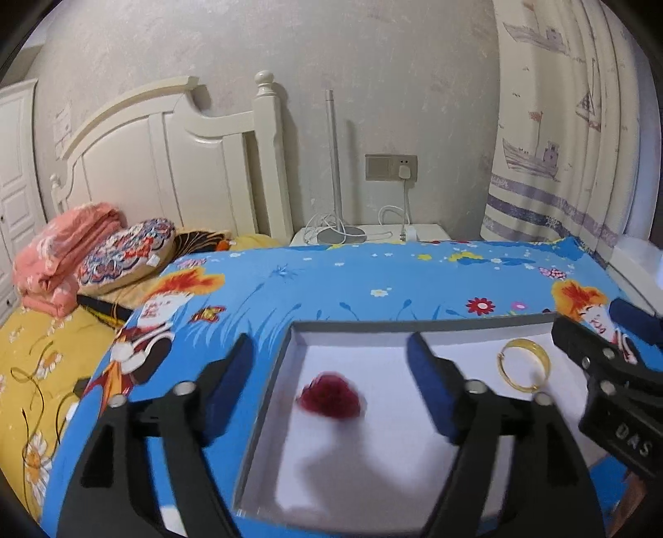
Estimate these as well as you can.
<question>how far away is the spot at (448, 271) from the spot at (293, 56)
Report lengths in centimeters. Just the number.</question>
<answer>78.8</answer>
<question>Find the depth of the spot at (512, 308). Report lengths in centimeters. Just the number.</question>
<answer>25.7</answer>
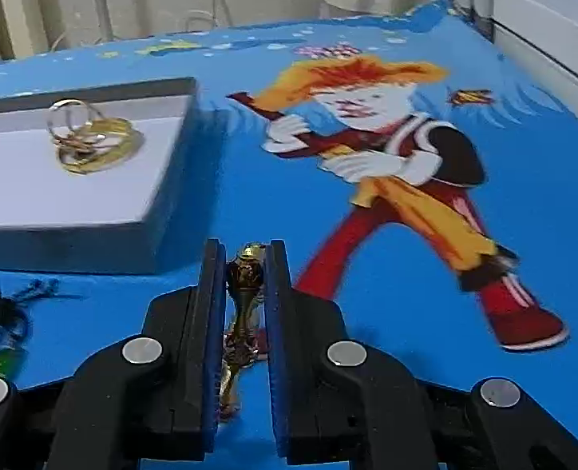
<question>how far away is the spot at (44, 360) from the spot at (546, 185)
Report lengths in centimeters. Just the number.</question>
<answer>27.7</answer>
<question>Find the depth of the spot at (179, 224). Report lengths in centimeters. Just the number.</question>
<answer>26.1</answer>
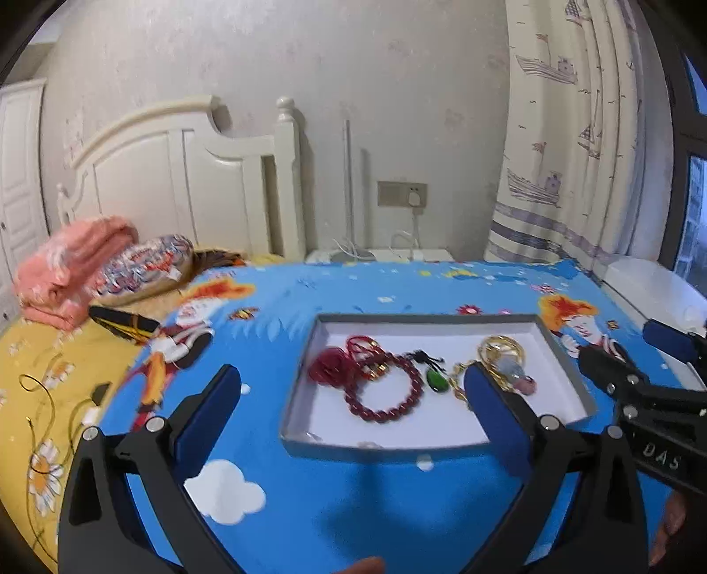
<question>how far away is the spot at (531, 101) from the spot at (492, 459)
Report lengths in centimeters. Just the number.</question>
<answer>80.7</answer>
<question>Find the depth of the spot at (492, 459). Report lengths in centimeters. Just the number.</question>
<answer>17.7</answer>
